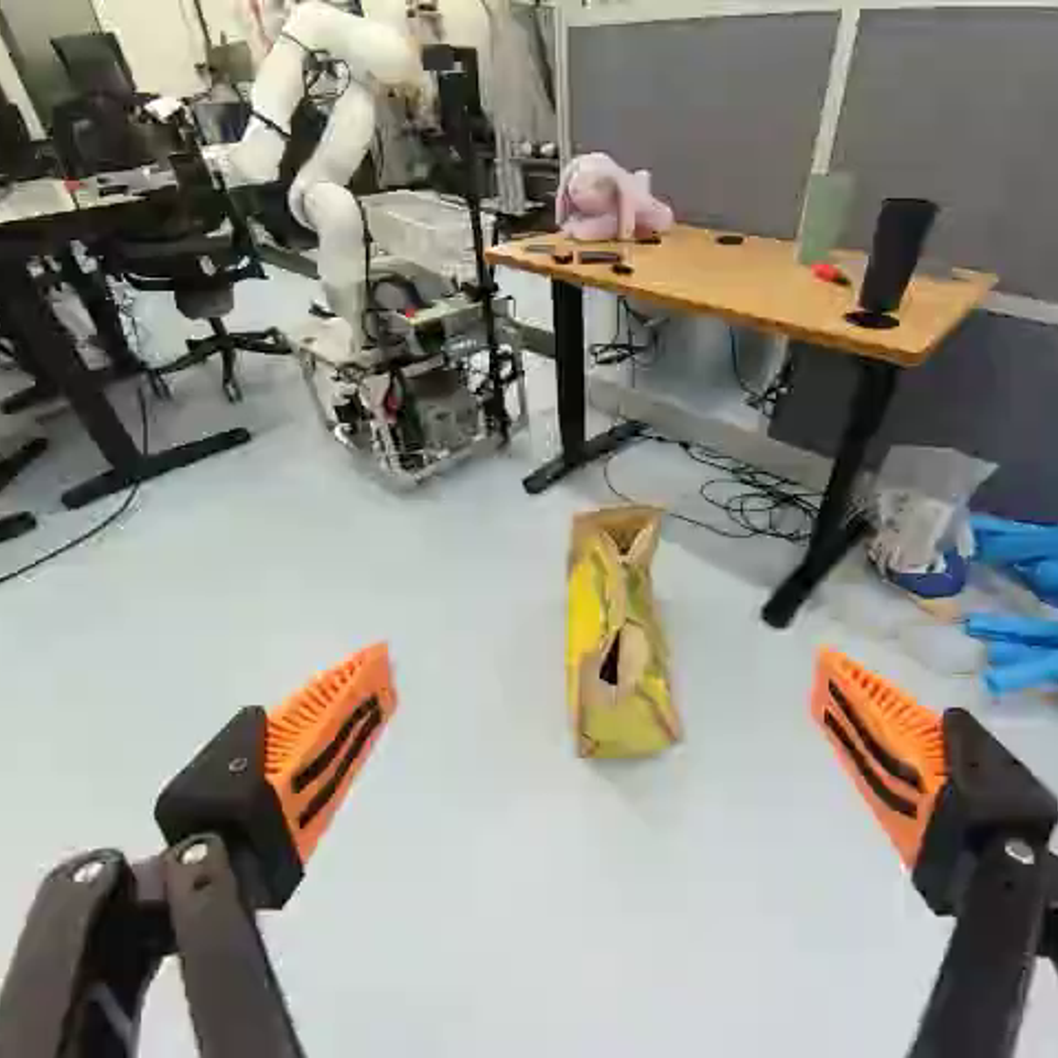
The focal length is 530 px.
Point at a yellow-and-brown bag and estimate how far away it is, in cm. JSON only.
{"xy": [627, 664], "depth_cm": 90.0}
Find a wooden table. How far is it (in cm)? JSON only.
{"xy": [748, 278], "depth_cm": 110.1}
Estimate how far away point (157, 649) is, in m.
1.24
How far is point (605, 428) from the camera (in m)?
2.04
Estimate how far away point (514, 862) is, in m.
0.90
